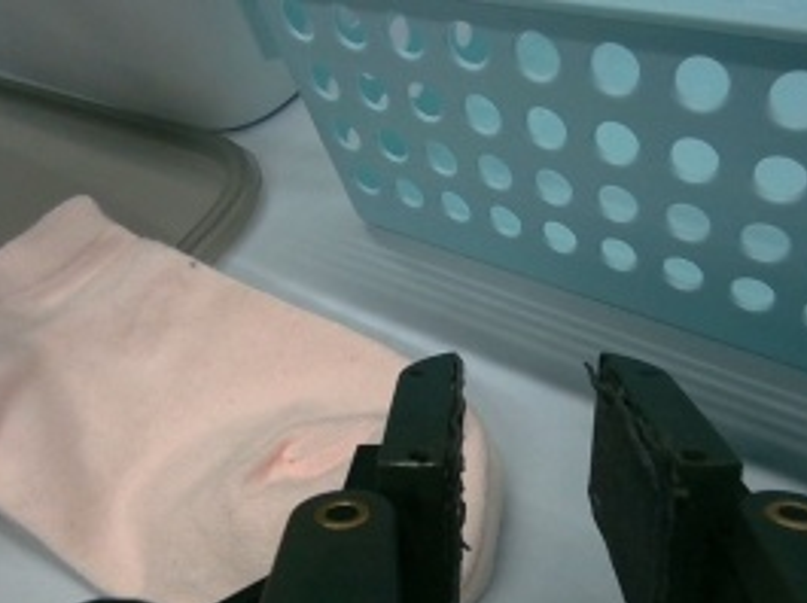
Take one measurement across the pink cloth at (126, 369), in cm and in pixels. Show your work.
Real size: about 8.4 cm
Opposite edges: (46, 543), (180, 253)
Size in pixels = sqrt((180 - 46)^2 + (543 - 253)^2) = 319 px
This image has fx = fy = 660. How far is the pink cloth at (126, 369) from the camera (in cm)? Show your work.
Depth = focal length * real size / size in pixels = 660 * 8.4 / 319 = 17.4 cm
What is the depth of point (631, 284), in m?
0.156
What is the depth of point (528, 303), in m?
0.175
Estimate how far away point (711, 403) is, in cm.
14.9
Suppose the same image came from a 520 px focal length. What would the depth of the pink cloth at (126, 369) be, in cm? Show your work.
Depth = focal length * real size / size in pixels = 520 * 8.4 / 319 = 13.7 cm
